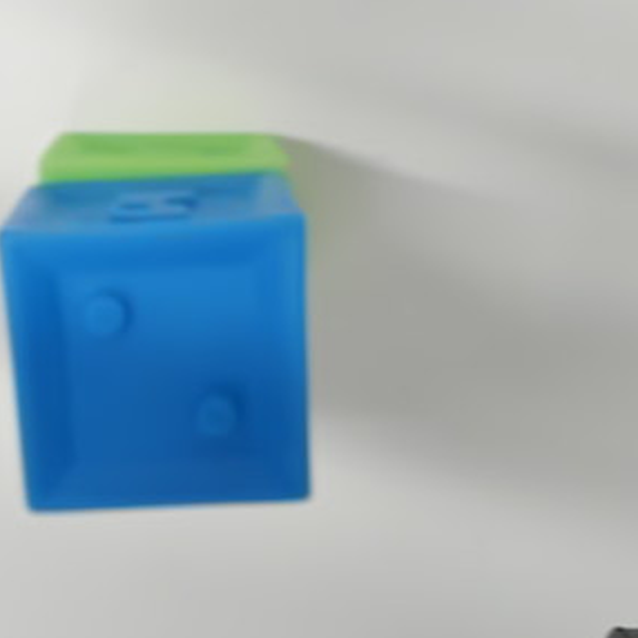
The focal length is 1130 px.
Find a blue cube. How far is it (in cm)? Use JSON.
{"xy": [152, 288], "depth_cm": 19.9}
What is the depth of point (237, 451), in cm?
20.6
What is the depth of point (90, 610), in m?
0.34
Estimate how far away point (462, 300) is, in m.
0.31
